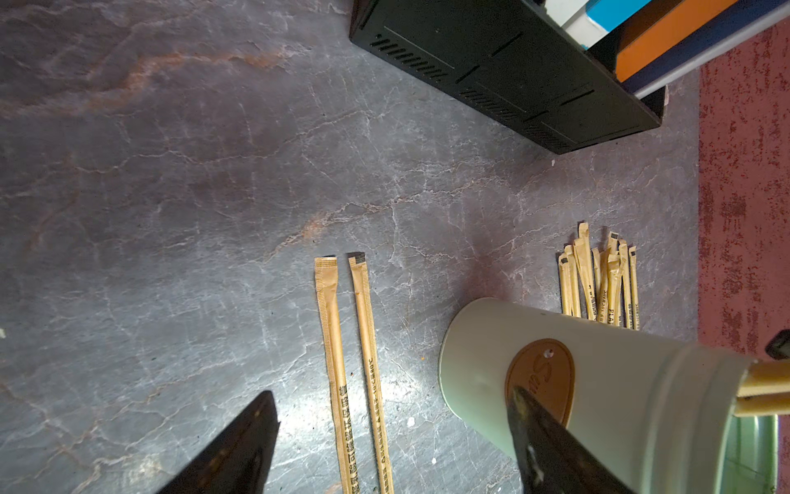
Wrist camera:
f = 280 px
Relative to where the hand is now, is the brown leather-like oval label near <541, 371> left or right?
My answer: right.

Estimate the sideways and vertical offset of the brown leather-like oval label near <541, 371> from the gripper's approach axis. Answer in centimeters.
Shift 8.8cm to the right and 4.7cm down.

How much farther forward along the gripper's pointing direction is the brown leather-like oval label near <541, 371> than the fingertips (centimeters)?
5.1cm or so.

